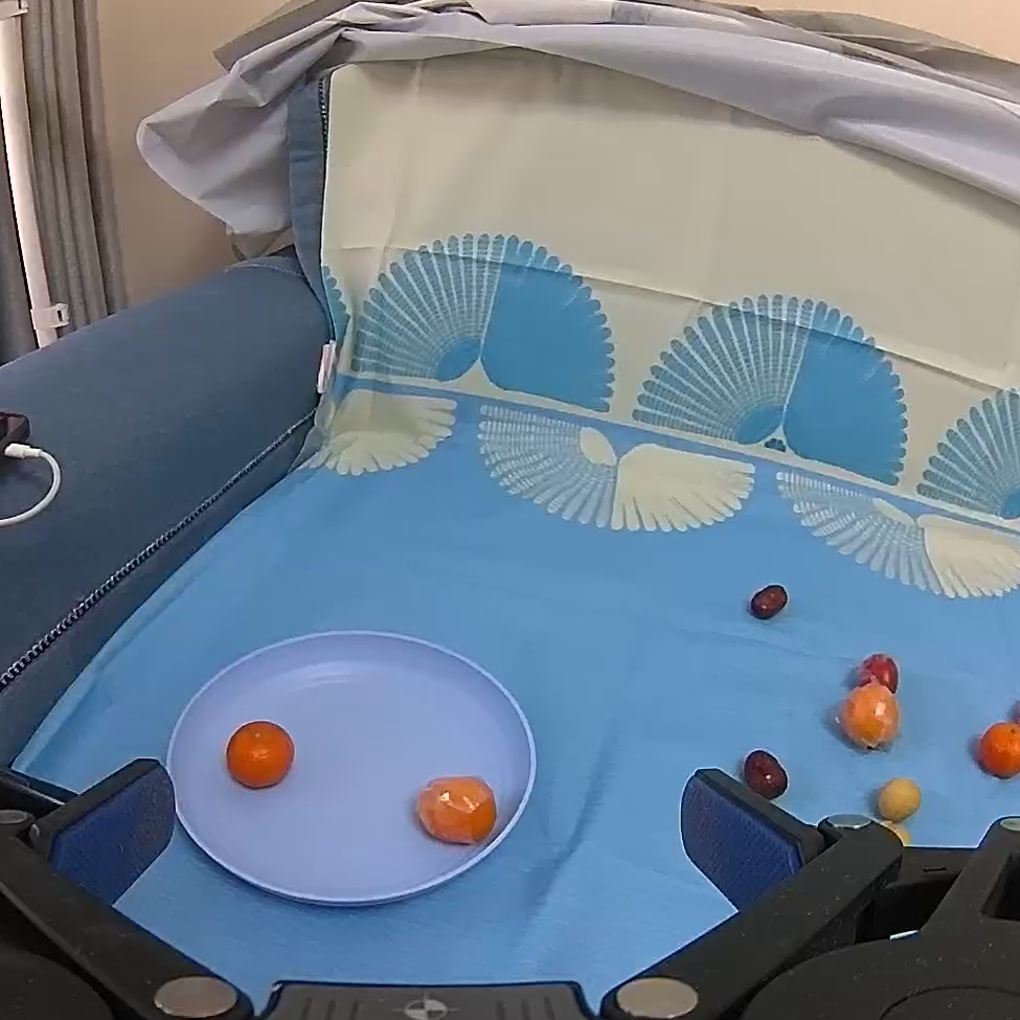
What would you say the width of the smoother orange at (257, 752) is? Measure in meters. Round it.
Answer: 0.04 m.
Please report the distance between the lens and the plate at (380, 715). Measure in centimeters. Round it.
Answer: 45 cm.
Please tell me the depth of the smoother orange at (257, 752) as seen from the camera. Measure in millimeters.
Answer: 400 mm.
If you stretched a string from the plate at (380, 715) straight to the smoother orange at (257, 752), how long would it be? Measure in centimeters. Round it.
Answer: 8 cm.
